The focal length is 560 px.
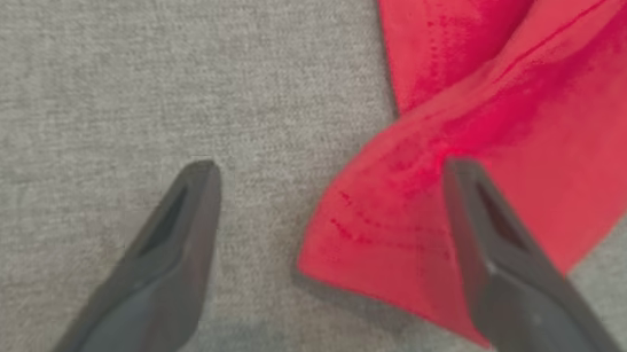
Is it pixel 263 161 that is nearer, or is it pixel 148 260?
pixel 148 260

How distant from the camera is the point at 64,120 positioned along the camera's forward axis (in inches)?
4.62

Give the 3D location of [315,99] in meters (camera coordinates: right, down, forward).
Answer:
(0.001, -0.018, 0.131)

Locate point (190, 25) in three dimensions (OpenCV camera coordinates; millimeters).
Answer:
(-28, -35, 130)

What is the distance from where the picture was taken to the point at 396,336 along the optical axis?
0.404 ft

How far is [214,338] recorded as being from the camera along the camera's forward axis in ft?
0.375

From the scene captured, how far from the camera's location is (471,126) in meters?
0.124

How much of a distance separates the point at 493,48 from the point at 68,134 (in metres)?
0.102

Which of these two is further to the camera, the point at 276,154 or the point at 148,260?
the point at 276,154

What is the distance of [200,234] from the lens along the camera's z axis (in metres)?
0.093

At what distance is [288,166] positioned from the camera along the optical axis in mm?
126

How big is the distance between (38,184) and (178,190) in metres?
0.034

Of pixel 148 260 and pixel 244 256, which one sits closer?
pixel 148 260

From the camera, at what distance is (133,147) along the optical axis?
119 mm

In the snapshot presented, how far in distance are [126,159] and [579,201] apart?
0.319ft

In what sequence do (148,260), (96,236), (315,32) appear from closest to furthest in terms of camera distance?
(148,260)
(96,236)
(315,32)

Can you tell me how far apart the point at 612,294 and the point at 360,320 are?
0.217 ft

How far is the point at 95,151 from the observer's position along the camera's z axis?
11.7 cm

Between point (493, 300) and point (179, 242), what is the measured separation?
0.047m

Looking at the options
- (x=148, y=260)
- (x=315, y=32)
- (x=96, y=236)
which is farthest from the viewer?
(x=315, y=32)

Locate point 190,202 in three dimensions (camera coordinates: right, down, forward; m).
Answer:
(-0.020, 0.004, 0.095)

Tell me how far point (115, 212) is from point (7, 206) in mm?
20

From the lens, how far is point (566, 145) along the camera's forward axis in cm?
12.4
